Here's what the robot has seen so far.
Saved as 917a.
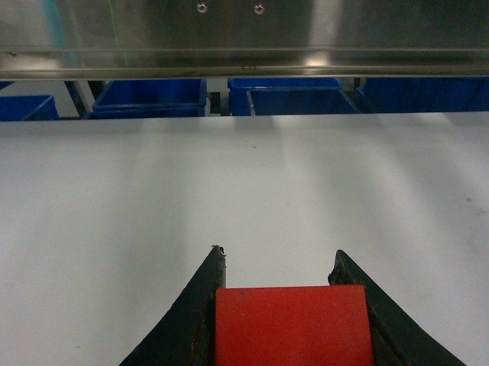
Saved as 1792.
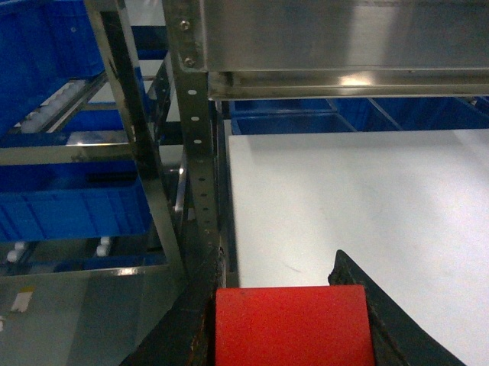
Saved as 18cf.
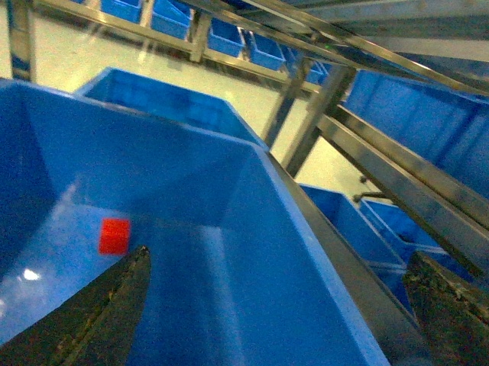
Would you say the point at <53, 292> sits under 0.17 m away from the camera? No.
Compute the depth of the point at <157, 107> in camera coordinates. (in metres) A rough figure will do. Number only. 0.83
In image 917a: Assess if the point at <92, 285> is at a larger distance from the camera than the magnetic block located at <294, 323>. Yes.
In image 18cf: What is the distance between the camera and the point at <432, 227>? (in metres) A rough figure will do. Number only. 0.51
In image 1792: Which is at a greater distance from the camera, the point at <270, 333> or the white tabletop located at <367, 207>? white tabletop located at <367, 207>
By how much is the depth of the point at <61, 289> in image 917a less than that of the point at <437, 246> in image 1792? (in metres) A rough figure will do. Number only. 0.06
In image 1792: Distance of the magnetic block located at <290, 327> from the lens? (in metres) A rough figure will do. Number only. 0.06
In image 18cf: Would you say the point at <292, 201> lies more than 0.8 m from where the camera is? No.
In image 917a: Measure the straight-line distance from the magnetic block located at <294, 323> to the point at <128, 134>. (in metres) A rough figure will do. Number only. 0.40
